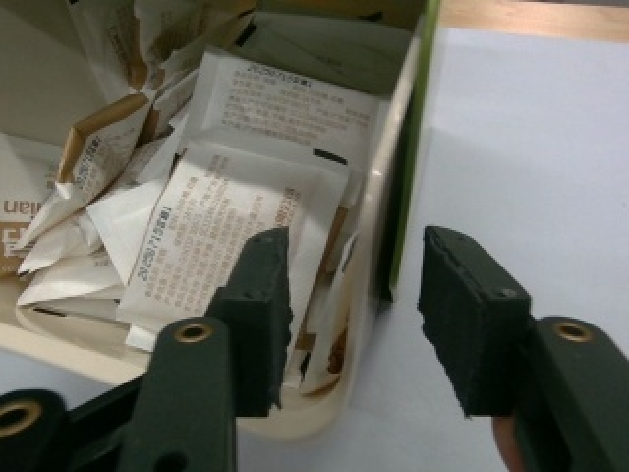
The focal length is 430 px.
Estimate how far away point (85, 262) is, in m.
0.156
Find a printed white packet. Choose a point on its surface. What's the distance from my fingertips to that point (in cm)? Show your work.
Where the fingertips would meet: at (355, 260), depth ≈ 11.2 cm
Printed white packet: at (14, 162), depth ≈ 14.6 cm
Ahead = object depth - fingertip depth = 14.6 - 11.2 = 3.4 cm
Right of the fingertips ≈ -11.5 cm
Down from the fingertips ≈ -3.2 cm
Straight-line distance = √(ahead² + right² + down²) = √(3.4² + (-11.5)² + (-3.2)²) = 12.4 cm
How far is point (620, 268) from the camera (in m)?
0.181
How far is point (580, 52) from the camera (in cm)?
27.6
